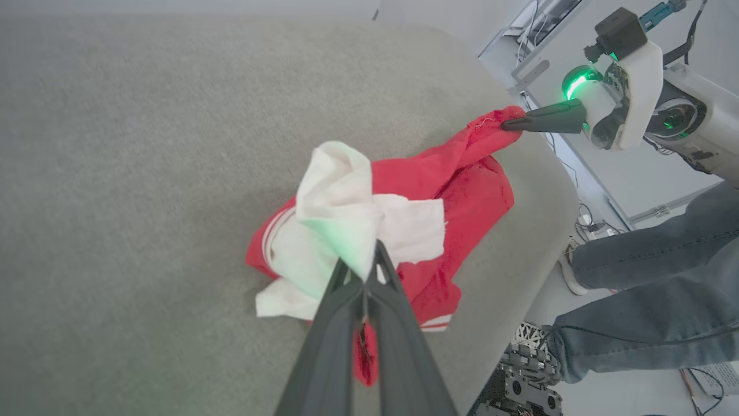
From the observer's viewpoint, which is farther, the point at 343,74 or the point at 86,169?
the point at 343,74

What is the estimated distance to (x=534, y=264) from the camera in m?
0.373

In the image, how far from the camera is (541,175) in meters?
0.480

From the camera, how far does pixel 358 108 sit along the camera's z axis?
0.350 m

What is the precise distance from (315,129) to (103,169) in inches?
7.09

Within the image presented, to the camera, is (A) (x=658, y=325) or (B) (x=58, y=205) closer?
(B) (x=58, y=205)

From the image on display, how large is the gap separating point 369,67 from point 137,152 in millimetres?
308

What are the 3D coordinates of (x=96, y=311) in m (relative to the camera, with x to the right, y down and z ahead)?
(-0.166, 0.069, 0.163)

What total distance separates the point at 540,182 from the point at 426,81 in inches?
9.93

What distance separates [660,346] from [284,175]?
2.579 ft

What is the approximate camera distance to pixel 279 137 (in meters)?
0.278

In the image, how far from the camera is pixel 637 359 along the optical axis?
561 millimetres

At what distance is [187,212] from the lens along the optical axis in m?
0.210

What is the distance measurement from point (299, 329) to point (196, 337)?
0.067 meters

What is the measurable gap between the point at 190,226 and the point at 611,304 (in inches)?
33.31

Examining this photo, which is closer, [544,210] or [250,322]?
[250,322]

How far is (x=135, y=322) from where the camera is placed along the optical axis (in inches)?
6.66

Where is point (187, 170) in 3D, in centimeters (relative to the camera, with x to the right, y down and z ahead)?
(-14.7, -2.2, 22.6)

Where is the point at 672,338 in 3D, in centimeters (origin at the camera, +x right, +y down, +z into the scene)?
(60.2, 28.1, 52.3)

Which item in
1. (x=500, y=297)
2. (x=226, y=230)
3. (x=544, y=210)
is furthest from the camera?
(x=544, y=210)

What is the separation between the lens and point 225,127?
0.260 m

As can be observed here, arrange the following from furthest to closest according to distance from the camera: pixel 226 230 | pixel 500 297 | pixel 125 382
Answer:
pixel 500 297 → pixel 226 230 → pixel 125 382

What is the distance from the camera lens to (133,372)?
0.158 m
